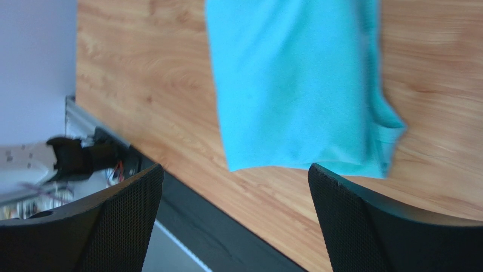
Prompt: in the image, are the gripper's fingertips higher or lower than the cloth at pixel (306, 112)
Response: lower

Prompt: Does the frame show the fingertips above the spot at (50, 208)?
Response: yes

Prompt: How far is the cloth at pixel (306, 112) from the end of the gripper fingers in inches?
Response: 5.7

